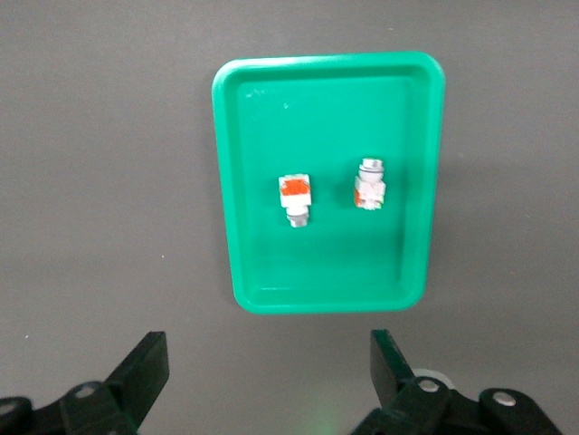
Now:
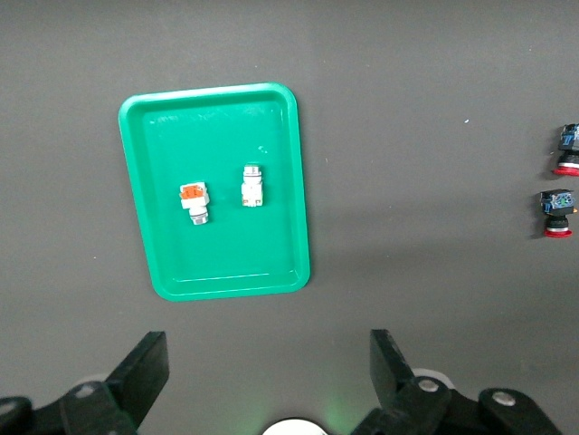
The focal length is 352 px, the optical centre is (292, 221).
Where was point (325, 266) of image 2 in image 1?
[437, 281]
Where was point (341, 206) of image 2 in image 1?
[469, 211]
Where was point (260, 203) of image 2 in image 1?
[379, 205]
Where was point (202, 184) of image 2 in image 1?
[306, 177]
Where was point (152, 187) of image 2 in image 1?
[242, 177]
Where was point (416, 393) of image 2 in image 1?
on the gripper
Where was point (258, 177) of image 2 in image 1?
[379, 173]
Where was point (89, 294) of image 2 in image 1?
[153, 299]
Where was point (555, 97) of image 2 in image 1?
out of view
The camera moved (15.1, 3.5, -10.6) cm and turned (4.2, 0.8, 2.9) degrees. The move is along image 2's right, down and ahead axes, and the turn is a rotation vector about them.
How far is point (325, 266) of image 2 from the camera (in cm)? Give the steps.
In image 1: (437, 281)
Lens distortion: small
Corrected for the turn = (437, 281) rotated by (-4.2, -0.8, -2.9) degrees = (437, 300)
Parallax in x = 437 − 325 = 112 px
Pixels from centre = 437 − 292 = 145 px
Depth = (focal length × move right − pixels from centre × move ahead) / parallax = (352 × 15.1 − 145 × (-10.6)) / 112 = (5315.2 − (-1537)) / 112 = 6852.2 / 112 = 61.2 cm
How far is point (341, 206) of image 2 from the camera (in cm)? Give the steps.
In image 1: (469, 211)
Lens distortion: small
Corrected for the turn = (469, 211) rotated by (-4.2, -0.8, -2.9) degrees = (463, 228)
Parallax in x = 463 − 341 = 122 px
Pixels from centre = 463 − 292 = 171 px
Depth = (focal length × move right − pixels from centre × move ahead) / parallax = (352 × 15.1 − 171 × (-10.6)) / 122 = (5315.2 − (-1812.6)) / 122 = 7127.8 / 122 = 58.4 cm
